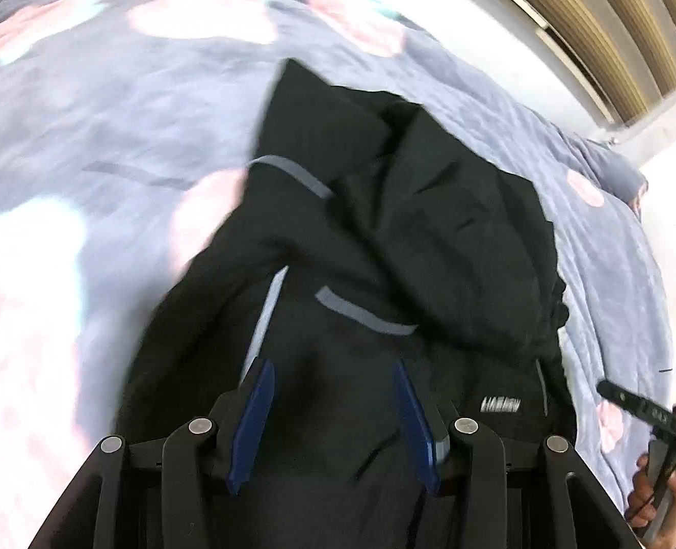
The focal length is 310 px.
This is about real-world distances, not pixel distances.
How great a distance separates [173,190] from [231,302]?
112 mm

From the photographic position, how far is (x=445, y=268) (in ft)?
0.74

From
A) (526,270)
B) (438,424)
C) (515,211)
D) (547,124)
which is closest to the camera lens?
(438,424)

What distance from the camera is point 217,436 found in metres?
0.07

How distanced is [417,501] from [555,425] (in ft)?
0.78

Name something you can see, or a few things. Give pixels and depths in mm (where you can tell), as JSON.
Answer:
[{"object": "large black jacket", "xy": [394, 251], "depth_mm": 215}, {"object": "grey-blue blanket", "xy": [88, 103]}]

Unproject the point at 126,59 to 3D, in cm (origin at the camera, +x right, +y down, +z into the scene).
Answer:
(-23.3, -23.8, 22.6)

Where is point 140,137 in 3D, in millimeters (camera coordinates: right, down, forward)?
(-174, -122, 220)

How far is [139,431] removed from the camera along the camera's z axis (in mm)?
138

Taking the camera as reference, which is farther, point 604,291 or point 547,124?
point 547,124

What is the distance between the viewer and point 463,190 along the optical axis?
26.0 cm

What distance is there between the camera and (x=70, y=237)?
15.8cm

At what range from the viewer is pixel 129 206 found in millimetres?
197

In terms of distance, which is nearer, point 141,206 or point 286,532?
point 286,532

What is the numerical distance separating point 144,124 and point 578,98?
993 millimetres

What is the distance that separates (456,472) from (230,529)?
158 millimetres

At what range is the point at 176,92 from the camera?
247 mm

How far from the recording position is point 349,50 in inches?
15.84
